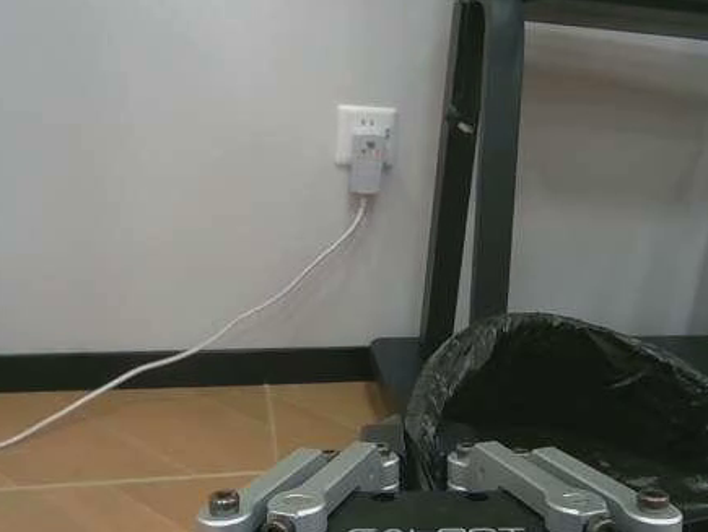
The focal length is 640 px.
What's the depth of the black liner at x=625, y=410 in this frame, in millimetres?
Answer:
Approximately 282 mm
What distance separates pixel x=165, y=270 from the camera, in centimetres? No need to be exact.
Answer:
Approximately 94 cm
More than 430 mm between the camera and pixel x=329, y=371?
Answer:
Yep
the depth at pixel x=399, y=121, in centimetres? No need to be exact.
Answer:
Approximately 93 cm
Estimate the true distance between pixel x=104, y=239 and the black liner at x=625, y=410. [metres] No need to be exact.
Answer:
Approximately 0.79 m
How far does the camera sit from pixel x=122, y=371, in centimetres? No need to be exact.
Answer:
Approximately 96 cm
